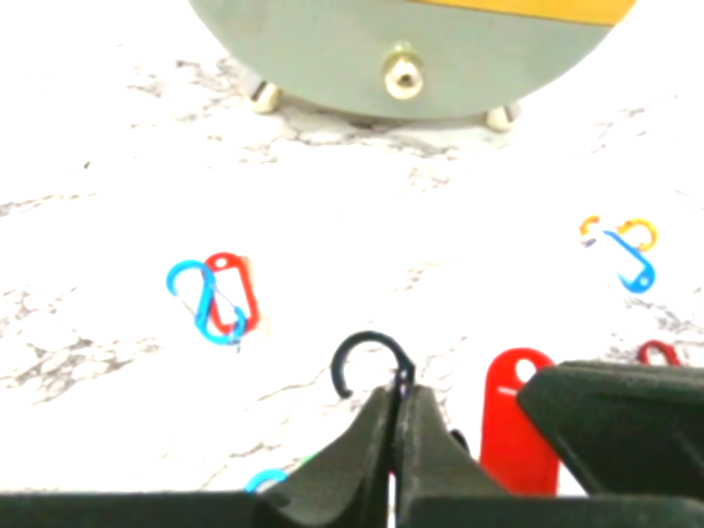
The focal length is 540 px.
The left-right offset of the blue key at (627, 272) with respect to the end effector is 5 in to the right.
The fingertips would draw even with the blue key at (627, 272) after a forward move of 6 in.
